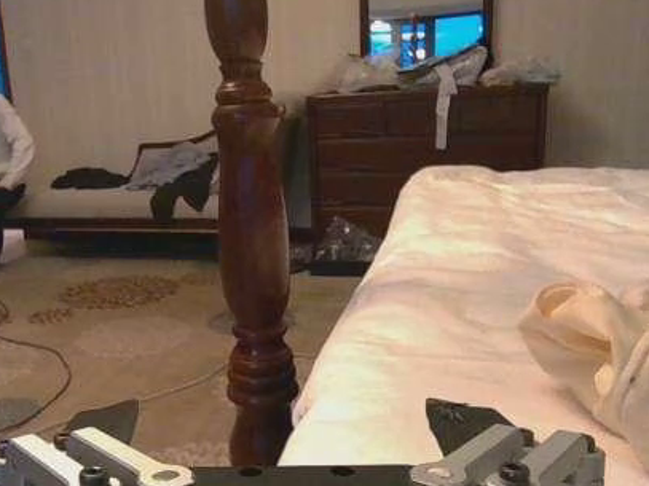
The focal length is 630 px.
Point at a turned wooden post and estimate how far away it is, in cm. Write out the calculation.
Position in the image: (246, 180)
Opposite edges: (221, 172), (281, 169)
Apparent span = √((281 - 221)² + (172 - 169)²) = 60 px
Physical span ≈ 8.4 cm
Distance = focal length × physical span / apparent span = 630 × 8.4 / 60 = 88.2 cm
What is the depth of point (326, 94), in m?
3.327
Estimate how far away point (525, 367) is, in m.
0.476
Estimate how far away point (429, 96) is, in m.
3.138
